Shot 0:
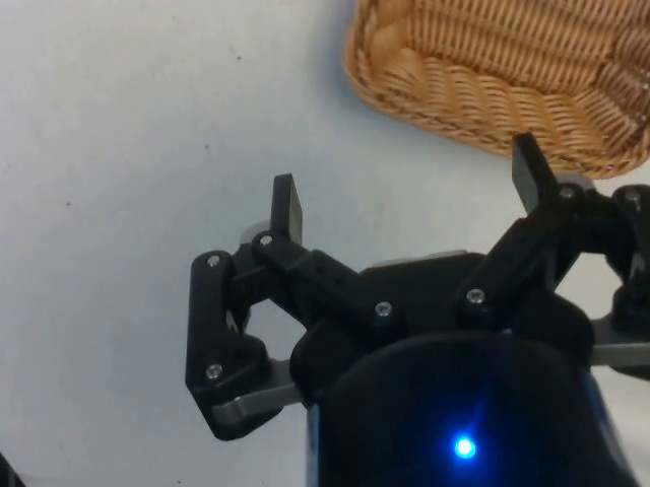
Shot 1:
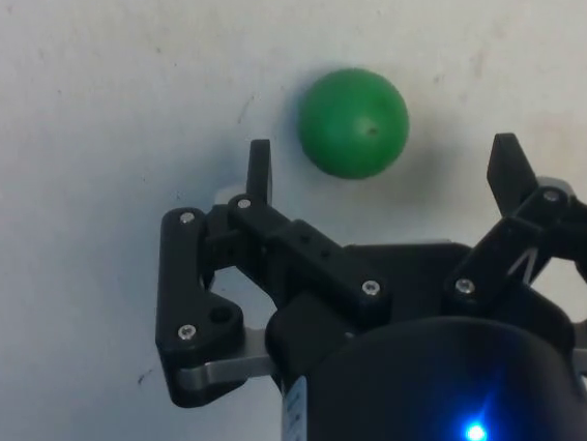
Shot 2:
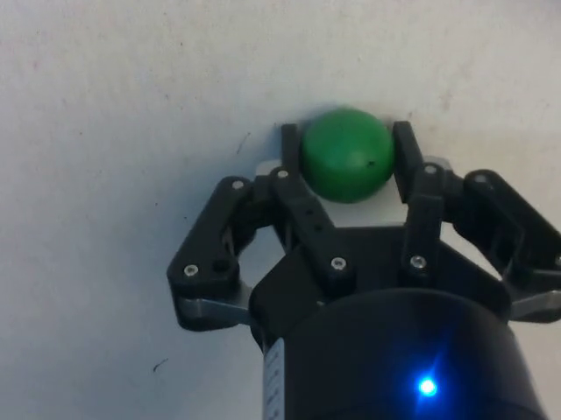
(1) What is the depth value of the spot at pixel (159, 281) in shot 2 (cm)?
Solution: 30.8cm, roughly.
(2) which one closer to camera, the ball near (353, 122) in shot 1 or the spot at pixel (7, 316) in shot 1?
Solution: The ball near (353, 122) in shot 1 sits closer.
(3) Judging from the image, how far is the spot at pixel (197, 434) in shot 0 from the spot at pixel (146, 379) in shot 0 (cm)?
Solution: Roughly 8.0cm in a straight line.
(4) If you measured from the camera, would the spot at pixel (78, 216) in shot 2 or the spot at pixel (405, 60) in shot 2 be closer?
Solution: The spot at pixel (405, 60) in shot 2, it seems.
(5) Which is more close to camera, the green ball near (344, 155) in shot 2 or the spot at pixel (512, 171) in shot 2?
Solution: The green ball near (344, 155) in shot 2 sits closer.
